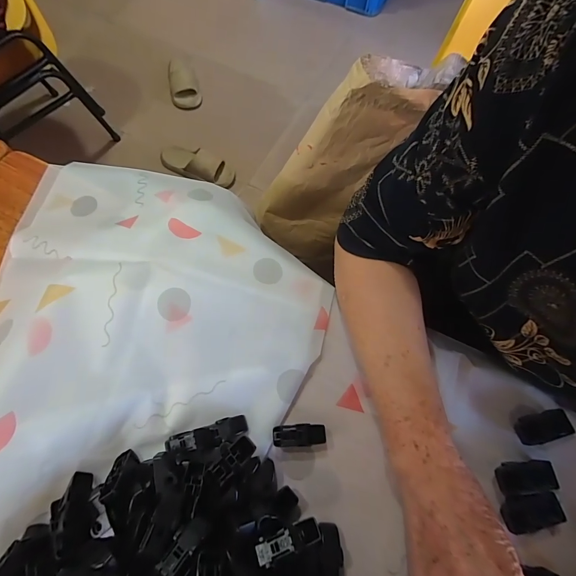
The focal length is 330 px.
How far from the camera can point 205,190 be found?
0.419 m

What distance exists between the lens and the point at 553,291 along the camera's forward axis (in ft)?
0.849

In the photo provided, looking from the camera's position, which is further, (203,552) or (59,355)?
(59,355)

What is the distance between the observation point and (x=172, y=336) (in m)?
0.314

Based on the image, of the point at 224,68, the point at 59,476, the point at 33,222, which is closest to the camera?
the point at 59,476

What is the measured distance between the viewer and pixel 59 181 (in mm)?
408

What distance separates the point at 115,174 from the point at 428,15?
164.6 centimetres

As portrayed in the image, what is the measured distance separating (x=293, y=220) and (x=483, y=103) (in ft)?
1.246

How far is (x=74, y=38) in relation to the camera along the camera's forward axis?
123.3 centimetres

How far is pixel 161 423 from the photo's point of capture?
12.08 inches

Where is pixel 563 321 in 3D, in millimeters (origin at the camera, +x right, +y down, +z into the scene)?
(208, 25, 262)

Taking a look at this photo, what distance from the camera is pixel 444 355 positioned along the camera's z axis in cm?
35.2

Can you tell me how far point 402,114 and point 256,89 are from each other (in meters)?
1.112

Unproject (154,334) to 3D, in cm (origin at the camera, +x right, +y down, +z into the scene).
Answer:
(-12.7, 4.4, 31.0)

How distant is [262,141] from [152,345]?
3.941ft

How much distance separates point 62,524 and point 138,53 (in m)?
1.618

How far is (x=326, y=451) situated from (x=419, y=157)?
10.56 inches

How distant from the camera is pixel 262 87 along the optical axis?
1.321 m

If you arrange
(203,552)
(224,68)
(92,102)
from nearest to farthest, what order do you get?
1. (203,552)
2. (92,102)
3. (224,68)

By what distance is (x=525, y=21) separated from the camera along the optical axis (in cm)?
18.1

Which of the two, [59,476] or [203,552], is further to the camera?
[59,476]

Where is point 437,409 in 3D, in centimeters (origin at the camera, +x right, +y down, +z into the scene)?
(12.3, 10.0, 28.4)

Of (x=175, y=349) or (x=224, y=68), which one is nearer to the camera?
(x=175, y=349)
